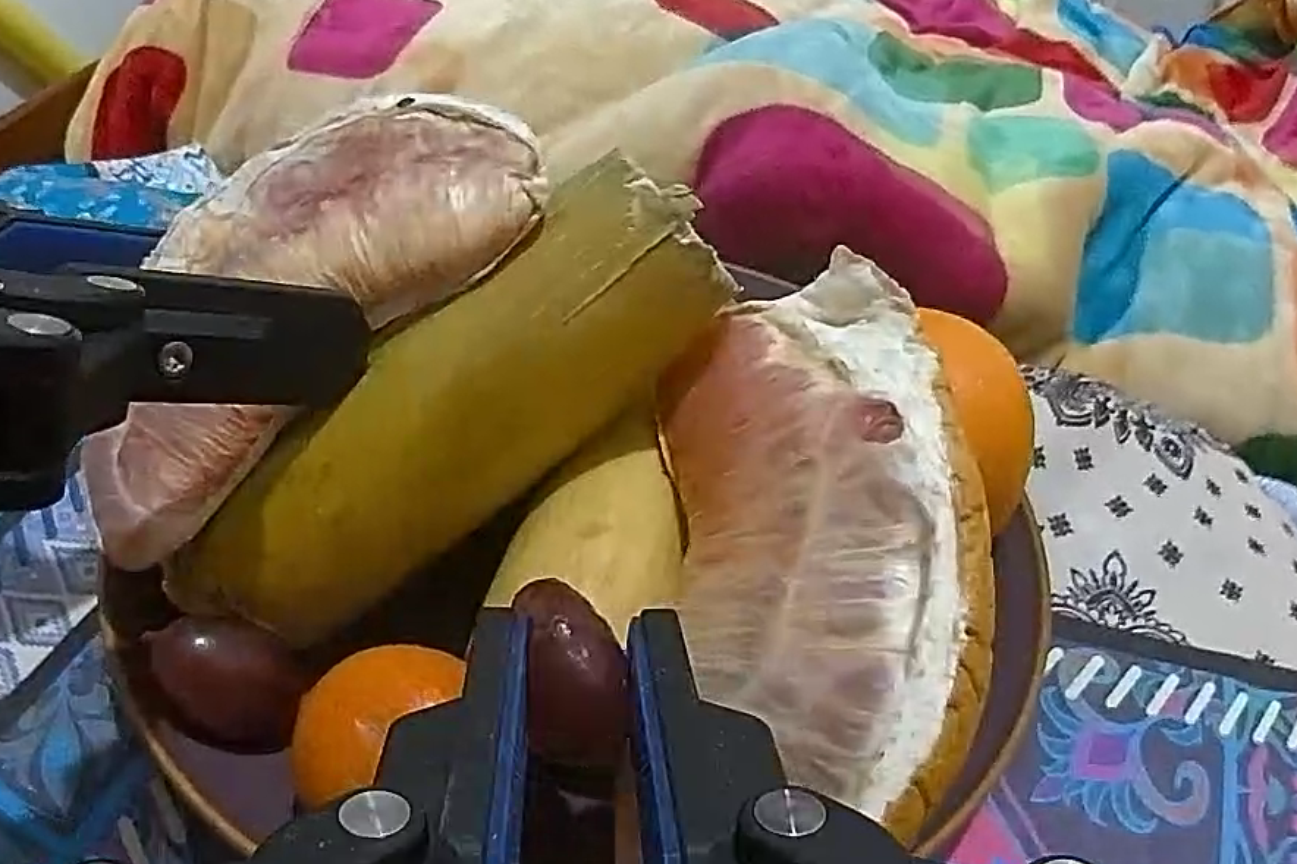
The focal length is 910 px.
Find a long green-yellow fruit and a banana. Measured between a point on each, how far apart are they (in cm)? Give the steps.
Long green-yellow fruit: pixel (464, 405), depth ≈ 14.5 cm
Banana: pixel (603, 524), depth ≈ 14.4 cm
Difference across the image ≈ 2.9 cm
Depth difference = 14.5 - 14.4 = 0.1 cm
Total distance = sqrt(difference across the image^2 + depth difference^2) = sqrt(2.9^2 + 0.1^2) = 2.9 cm
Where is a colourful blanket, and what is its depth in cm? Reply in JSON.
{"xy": [1288, 232], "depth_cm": 39.6}
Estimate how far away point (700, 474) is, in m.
0.146
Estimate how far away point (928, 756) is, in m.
0.100
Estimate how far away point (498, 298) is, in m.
0.144
